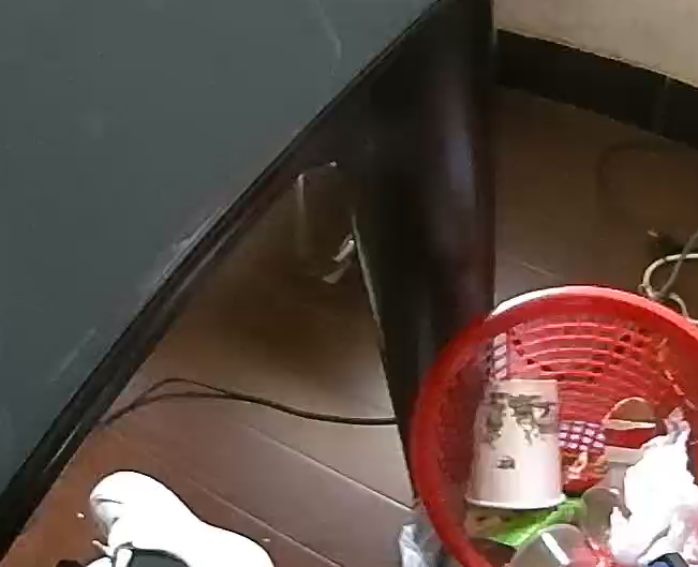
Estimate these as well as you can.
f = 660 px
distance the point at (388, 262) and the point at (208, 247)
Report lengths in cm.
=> 24.4 cm
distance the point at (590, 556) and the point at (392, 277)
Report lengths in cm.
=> 21.9 cm
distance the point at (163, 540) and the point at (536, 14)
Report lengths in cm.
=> 100.3 cm
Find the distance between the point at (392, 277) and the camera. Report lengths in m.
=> 0.405 m
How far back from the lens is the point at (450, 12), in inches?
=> 10.1 in
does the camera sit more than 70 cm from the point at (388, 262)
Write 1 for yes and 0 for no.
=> 0
